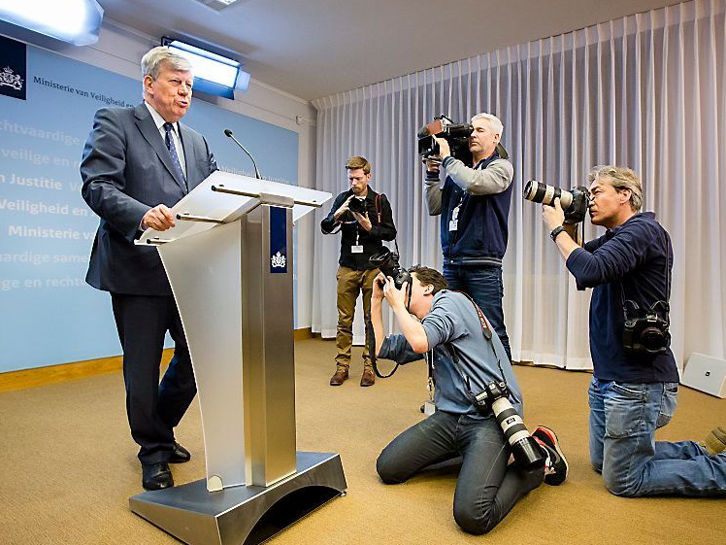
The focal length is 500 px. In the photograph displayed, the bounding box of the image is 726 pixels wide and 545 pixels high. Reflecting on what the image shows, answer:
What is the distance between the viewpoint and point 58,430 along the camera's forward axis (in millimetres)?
2579

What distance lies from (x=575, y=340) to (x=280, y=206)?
130 inches

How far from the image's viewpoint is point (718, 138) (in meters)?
3.55

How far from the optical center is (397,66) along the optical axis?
16.1 ft

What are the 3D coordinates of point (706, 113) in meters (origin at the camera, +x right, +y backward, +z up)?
(2.47, -3.61, 1.15)

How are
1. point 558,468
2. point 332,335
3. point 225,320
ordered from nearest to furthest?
point 225,320, point 558,468, point 332,335

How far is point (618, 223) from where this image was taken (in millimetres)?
2001

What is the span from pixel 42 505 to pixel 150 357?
0.61 m

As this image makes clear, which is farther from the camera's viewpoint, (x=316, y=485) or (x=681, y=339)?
(x=681, y=339)

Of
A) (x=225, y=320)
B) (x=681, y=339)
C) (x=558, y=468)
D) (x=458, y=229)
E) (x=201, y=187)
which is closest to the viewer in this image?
(x=201, y=187)

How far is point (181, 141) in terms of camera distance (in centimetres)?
199

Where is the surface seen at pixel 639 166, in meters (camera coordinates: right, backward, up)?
(2.13, -3.86, 0.81)

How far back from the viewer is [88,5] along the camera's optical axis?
343 centimetres

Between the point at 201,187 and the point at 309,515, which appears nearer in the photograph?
the point at 201,187

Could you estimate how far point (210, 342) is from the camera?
5.04 feet

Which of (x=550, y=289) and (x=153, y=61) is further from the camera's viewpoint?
(x=550, y=289)

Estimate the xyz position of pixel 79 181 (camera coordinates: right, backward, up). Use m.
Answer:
(-2.09, -3.74, 0.67)

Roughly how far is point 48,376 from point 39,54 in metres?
2.26

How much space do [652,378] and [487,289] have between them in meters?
0.92

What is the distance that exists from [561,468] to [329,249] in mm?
4176

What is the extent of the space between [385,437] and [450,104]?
350cm

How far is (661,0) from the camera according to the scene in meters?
3.62

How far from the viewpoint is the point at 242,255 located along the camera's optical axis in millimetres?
1481
